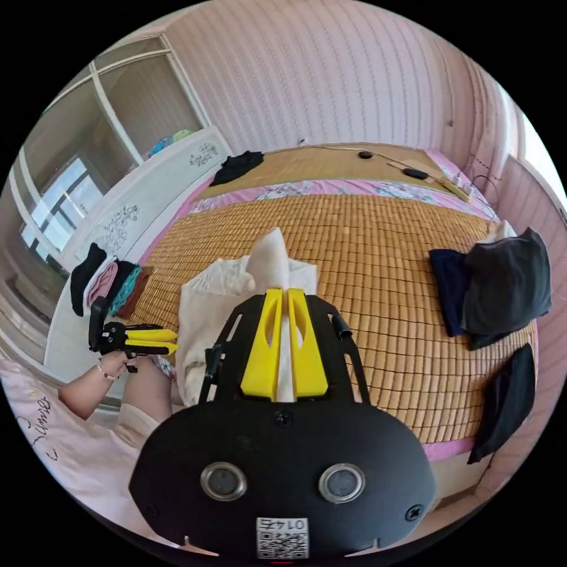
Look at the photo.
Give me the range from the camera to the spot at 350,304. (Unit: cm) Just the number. 43.0
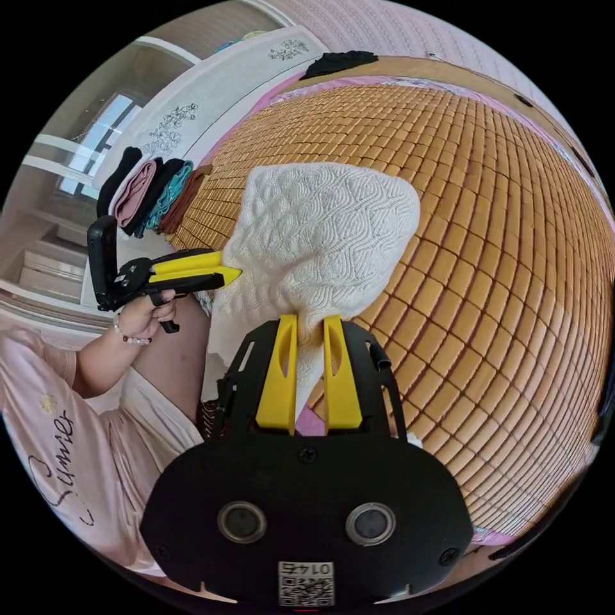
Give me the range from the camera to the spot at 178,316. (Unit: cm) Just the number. 39.2
